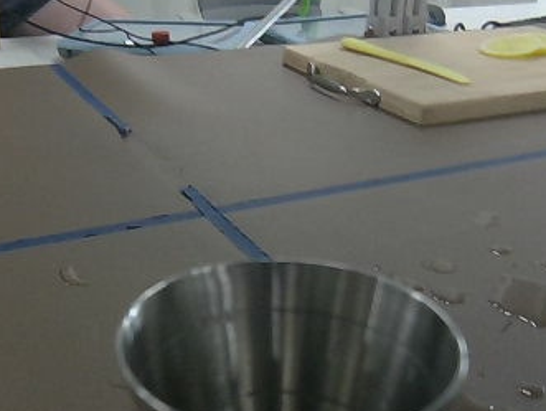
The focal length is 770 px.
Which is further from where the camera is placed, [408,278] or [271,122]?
[271,122]

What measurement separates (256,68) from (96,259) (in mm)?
418

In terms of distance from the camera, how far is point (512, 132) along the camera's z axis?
0.588 metres

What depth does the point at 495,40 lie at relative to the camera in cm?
79.5

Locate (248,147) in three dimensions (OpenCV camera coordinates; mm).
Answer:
(-18, -40, 546)

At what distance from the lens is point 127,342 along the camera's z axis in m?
0.111

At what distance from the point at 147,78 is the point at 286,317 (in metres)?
0.613

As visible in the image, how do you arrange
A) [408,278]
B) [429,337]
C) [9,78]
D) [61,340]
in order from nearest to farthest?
1. [429,337]
2. [61,340]
3. [408,278]
4. [9,78]

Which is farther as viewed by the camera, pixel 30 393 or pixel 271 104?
pixel 271 104

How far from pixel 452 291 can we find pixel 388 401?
24.9 centimetres

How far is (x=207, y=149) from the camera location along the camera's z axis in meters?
0.540

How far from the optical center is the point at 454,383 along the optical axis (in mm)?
104

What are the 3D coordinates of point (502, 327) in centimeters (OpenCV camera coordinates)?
(9.9, 5.3, 33.2)

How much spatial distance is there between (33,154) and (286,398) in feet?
1.400

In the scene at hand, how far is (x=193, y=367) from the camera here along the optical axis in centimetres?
12.7

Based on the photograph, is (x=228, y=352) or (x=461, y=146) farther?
(x=461, y=146)

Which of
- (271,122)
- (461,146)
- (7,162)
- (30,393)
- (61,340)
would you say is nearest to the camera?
(30,393)

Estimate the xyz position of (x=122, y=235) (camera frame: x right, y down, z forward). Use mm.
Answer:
(-80, 16, 408)

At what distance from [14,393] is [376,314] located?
0.656 ft

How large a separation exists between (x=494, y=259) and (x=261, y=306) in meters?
0.285

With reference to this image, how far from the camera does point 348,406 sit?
5.06 inches

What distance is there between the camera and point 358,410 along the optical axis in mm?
127

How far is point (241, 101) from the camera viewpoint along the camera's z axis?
653 millimetres
